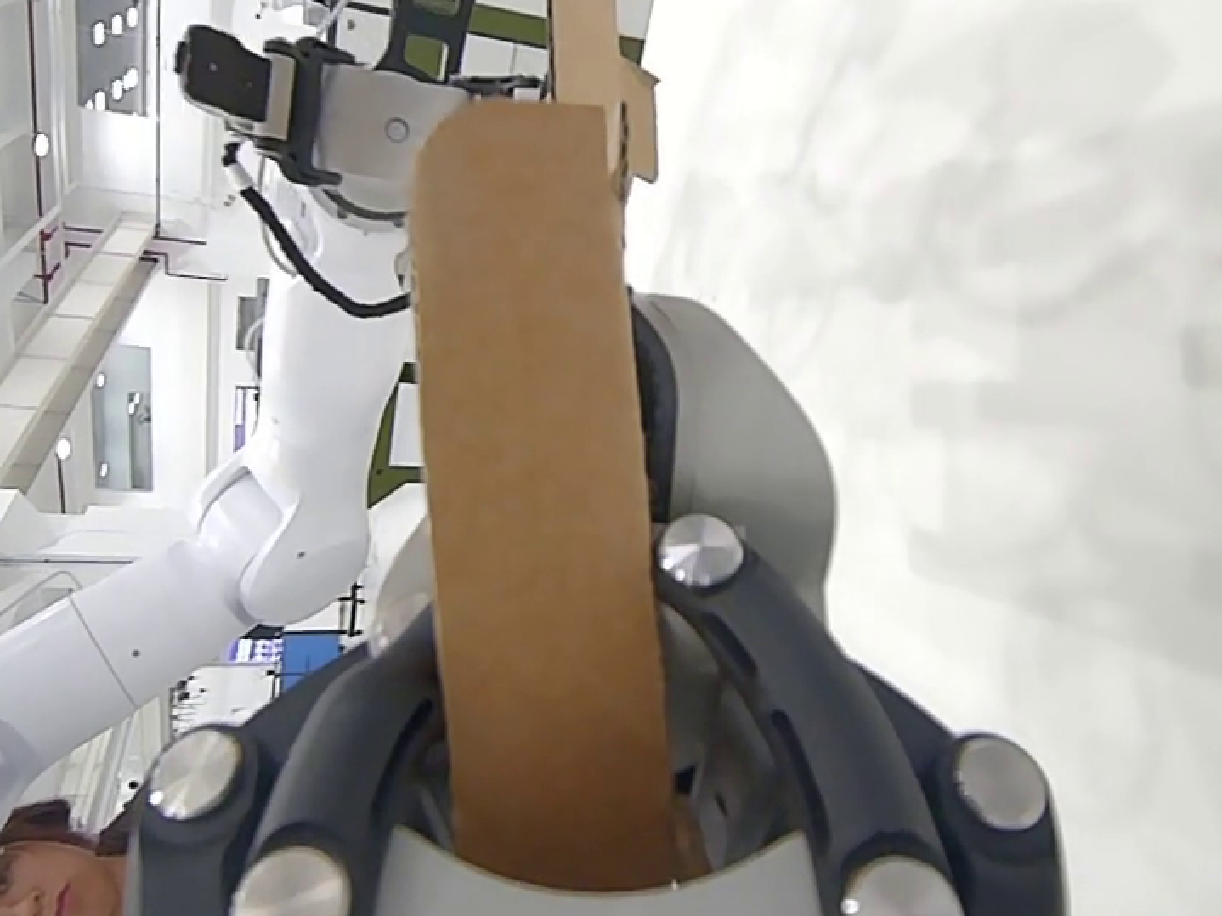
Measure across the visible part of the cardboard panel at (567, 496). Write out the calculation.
Physical span: about 2.3 cm
Endpoints: (428, 509), (648, 489)
Span in pixels = sqrt((648 - 428)^2 + (509 - 489)^2) = 221 px
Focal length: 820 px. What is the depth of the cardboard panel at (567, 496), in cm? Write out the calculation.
Distance from the camera = focal length * physical span / span in pixels = 820 * 2.3 / 221 = 8.5 cm
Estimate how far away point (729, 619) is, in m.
0.08
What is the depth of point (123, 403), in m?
5.67
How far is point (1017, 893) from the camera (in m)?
0.06
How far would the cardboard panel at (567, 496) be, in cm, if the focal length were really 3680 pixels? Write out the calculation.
Distance from the camera = focal length * physical span / span in pixels = 3680 * 2.3 / 221 = 38.3 cm
